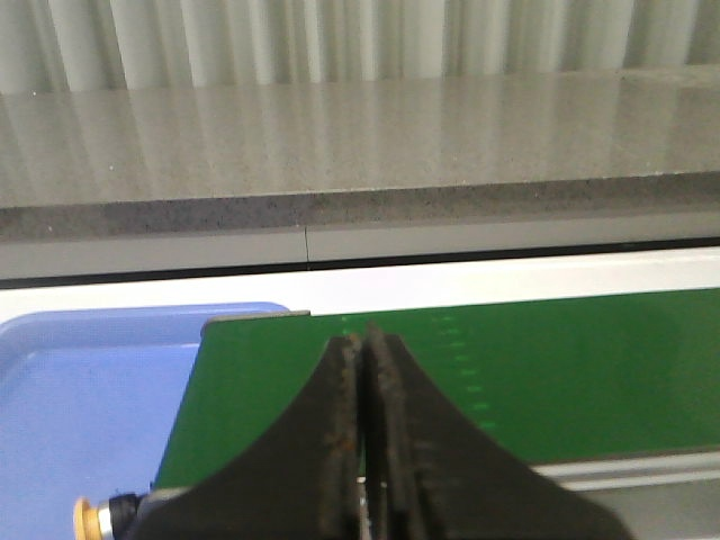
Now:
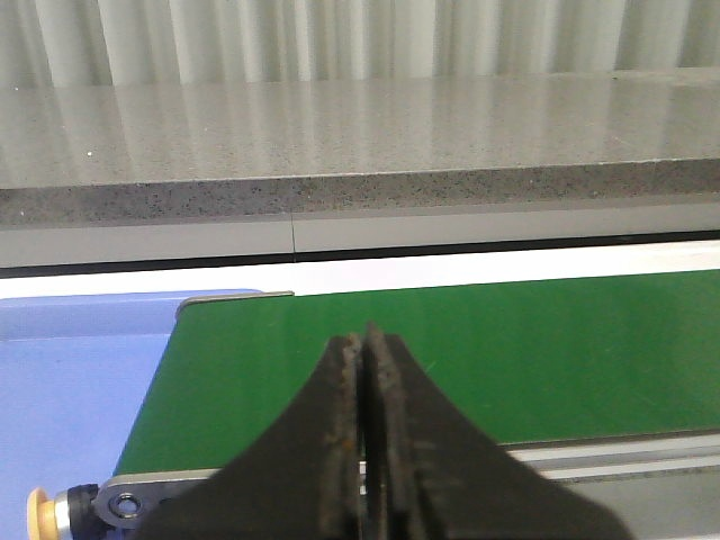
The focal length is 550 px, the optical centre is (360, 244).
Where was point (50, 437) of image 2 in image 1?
[88, 447]
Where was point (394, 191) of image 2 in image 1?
[404, 204]
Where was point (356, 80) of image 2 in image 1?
[365, 82]
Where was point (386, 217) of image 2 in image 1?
[396, 228]
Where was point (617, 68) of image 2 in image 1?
[625, 65]
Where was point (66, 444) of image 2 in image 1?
[104, 455]
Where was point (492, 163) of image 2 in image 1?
[499, 176]
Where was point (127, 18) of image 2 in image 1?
[141, 24]
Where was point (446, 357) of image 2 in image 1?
[454, 376]
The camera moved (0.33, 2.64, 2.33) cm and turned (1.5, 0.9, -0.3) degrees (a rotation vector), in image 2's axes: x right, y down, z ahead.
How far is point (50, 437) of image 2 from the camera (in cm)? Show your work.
Match in image 1: (88, 447)
Lens distortion: small
Without the rotation = (88, 447) rotated by (-1.5, -0.9, 0.3) degrees = (73, 464)
Parallax in y = 464 - 437 = 27 px
Pixels from centre = 464 - 244 = 220 px
Depth = (focal length * move down - pixels from centre * move ahead) / parallax = (550 * 2.64 - 220 * 2.33) / 27 = (1452 - 512.6) / 27 = 939.4 / 27 = 34.8 cm
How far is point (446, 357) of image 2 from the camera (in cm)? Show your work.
Match in image 1: (454, 376)
Lens distortion: small
Without the rotation = (454, 376) rotated by (-1.5, -0.9, 0.3) degrees = (445, 391)
Parallax in y = 391 - 357 = 34 px
Pixels from centre = 391 - 244 = 147 px
Depth = (focal length * move down - pixels from centre * move ahead) / parallax = (550 * 2.64 - 147 * 2.33) / 34 = (1452 - 342.51) / 34 = 1109.49 / 34 = 32.6 cm
